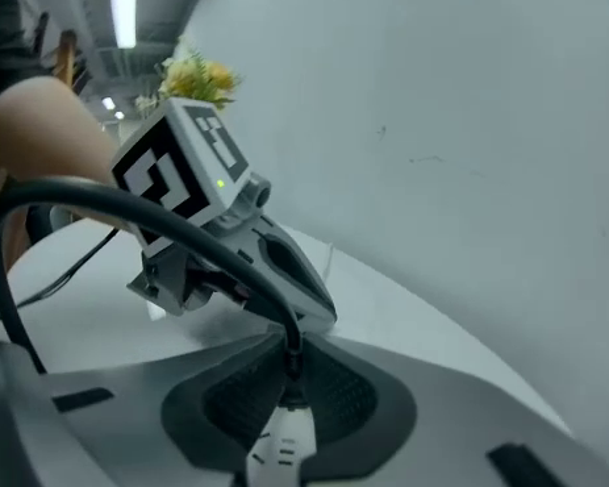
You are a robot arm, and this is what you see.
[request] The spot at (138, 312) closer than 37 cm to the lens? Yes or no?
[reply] Yes.
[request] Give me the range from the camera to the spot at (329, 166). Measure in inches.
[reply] Approximately 14.8 in.
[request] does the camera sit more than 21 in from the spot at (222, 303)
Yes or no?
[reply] No.
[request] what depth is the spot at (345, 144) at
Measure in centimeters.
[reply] Approximately 33.5 cm.
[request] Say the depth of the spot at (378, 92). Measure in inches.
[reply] Approximately 10.4 in.
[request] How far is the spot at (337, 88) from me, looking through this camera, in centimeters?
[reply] Approximately 31.4 cm.
